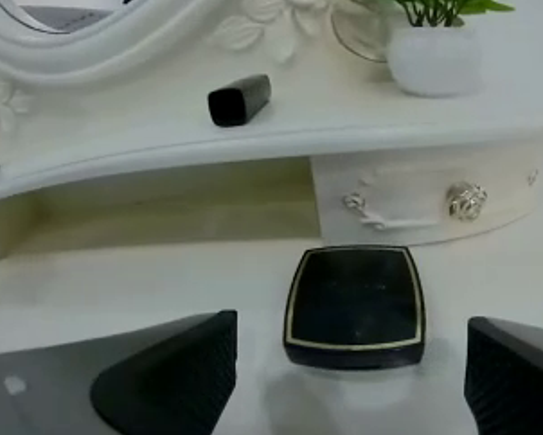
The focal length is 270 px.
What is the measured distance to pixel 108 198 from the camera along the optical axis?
312mm

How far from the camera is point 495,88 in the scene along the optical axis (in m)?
0.142

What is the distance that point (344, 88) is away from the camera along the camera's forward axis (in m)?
0.204

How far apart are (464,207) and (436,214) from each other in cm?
2.3

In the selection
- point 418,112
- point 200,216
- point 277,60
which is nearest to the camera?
point 418,112

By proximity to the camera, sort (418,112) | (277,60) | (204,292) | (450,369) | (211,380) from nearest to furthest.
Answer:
(211,380) < (450,369) < (418,112) < (204,292) < (277,60)

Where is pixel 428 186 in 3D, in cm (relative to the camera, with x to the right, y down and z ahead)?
(8.8, -1.7, 13.5)

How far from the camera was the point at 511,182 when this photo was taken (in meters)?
0.125

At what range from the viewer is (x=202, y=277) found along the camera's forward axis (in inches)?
7.61

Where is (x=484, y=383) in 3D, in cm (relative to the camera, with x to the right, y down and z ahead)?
(5.8, 5.2, 5.8)

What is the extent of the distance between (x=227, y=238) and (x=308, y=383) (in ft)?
0.431

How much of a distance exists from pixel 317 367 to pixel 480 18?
291mm

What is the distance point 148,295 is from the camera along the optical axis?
19.0 centimetres

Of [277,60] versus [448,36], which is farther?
[277,60]

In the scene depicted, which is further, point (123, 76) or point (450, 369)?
point (123, 76)

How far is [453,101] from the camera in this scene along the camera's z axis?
129 mm

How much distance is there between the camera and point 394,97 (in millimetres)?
151

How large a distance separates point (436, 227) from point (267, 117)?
12.5 centimetres

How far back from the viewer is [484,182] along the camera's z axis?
12.6 cm

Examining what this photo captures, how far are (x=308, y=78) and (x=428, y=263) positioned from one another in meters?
0.178

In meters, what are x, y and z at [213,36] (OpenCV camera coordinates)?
(-0.058, -0.150, 0.210)

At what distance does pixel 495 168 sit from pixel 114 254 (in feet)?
0.980

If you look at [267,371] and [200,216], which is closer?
[267,371]
